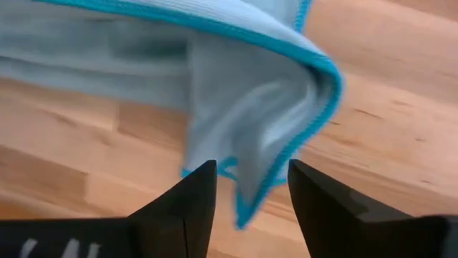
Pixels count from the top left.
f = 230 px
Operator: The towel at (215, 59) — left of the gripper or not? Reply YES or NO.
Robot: YES
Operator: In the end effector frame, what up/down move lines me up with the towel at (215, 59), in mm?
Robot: 45 mm up
